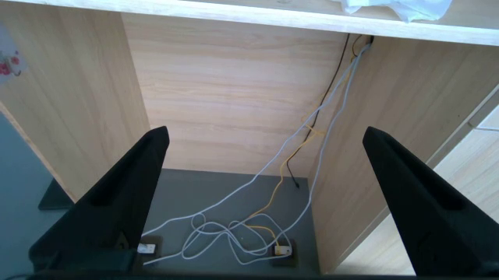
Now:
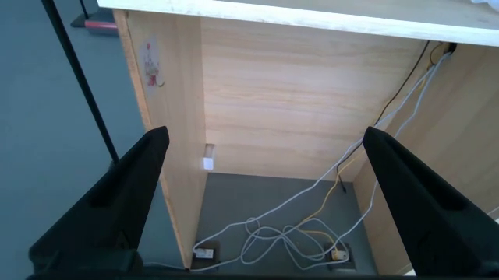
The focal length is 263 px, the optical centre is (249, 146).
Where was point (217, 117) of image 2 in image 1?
[158, 112]
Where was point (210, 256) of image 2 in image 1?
[152, 251]
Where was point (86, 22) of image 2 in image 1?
hidden
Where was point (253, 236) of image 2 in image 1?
[196, 231]
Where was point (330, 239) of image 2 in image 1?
[273, 234]
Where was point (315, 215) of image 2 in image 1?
[263, 211]
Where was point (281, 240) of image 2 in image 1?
[225, 235]
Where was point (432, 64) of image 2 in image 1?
[354, 55]
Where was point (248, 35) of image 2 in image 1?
[169, 29]
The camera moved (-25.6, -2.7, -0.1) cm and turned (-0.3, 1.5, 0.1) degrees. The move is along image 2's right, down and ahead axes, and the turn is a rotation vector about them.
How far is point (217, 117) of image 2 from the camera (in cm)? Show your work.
Same point in image 1: (158, 112)
Lens distortion: small
Without the rotation = (158, 112) rotated by (0.3, -1.5, -0.1) degrees = (150, 110)
Shift in x = 150 - 217 = -67 px
Pixels from centre = 150 - 249 = -99 px
Depth = (focal length × move right - pixels from centre × move ahead) / shift = (263 × (-25.6) - (-99) × (-0.1)) / (-67) = (-6732.8 - 9.9) / (-67) = -6742.7 / (-67) = 100.6 cm
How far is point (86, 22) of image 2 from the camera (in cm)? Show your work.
Same point in image 1: hidden, so can't triangulate
Estimated depth ≈ 179.2 cm
